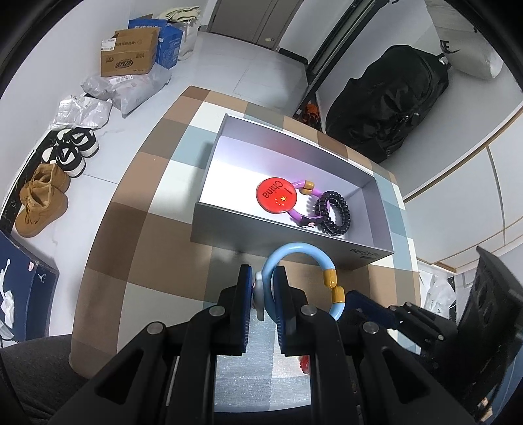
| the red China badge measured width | 4.3 cm. |
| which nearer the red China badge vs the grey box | The grey box. |
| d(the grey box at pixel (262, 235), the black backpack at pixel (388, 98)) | 49.0 cm. |
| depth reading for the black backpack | 35.0 cm. |
